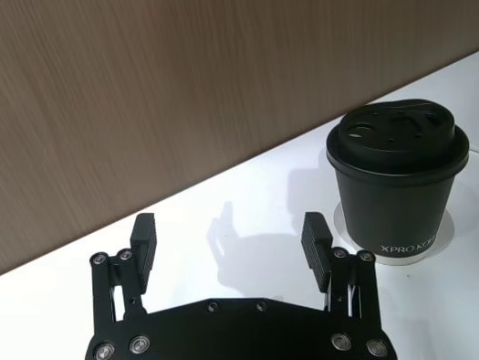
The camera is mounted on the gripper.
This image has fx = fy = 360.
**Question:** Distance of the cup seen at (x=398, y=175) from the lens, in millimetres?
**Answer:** 211mm

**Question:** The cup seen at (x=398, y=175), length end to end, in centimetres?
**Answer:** 11.6cm

